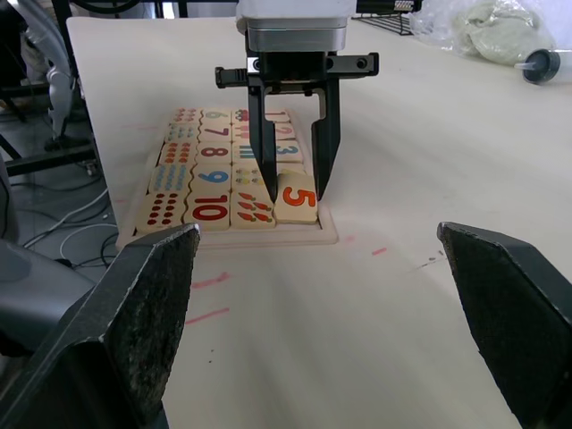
(1) the puzzle board at (322, 238) further than 10 centimeters from cam
(Y/N)
Solution: Y
(2) What's the camera's distance to the spot at pixel (287, 277) in cm?
Solution: approx. 19.4 centimeters
(3) Check which of the spot at pixel (408, 294) and the spot at pixel (547, 284) is farther from the camera.
Solution: the spot at pixel (408, 294)
(4) Estimate the real-world distance between the spot at pixel (287, 277) and the puzzle board at (322, 238). Use cm.
Solution: approx. 4.0 centimeters
(5) How much distance lies between the spot at pixel (387, 273) and the spot at pixel (408, 294), point to point in cm?
Solution: approx. 1.7 centimeters
